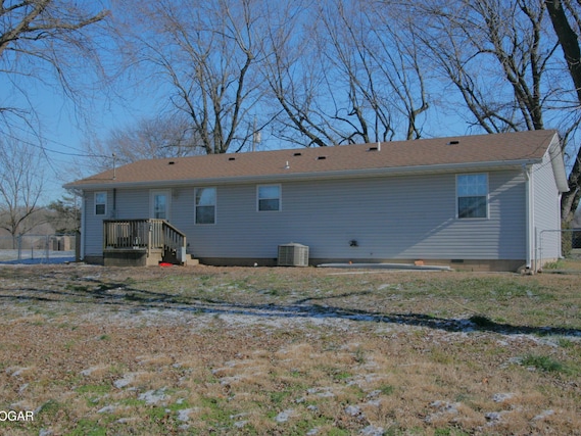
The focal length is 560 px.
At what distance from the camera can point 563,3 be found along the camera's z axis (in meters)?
7.32

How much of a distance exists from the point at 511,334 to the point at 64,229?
44248mm

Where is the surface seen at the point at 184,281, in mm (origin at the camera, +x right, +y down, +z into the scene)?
(-2346, 1398, 12238)

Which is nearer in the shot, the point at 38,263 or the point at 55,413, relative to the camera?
the point at 55,413

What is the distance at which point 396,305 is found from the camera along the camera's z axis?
28.4ft

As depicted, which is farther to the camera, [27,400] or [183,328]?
[183,328]

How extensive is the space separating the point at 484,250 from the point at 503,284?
4.03 m

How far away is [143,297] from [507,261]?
9063 mm

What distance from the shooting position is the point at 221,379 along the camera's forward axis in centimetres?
520

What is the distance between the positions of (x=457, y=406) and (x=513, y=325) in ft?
10.2

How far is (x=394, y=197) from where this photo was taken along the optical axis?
15.4 metres

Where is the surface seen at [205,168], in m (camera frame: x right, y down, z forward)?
(-2.86, -1.65, 18.70)

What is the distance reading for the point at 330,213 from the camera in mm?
16109

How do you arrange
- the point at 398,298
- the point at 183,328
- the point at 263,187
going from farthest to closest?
the point at 263,187
the point at 398,298
the point at 183,328

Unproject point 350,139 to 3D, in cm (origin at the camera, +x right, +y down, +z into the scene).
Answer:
(327, -428, 3026)

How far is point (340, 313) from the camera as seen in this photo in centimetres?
817

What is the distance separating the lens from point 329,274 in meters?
13.4

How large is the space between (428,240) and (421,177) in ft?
5.66

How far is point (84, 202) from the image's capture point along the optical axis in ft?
64.6

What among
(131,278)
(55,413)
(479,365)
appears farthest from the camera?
(131,278)

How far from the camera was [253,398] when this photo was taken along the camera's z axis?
15.3 ft

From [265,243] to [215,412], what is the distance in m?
12.5

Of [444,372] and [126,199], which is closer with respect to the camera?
[444,372]
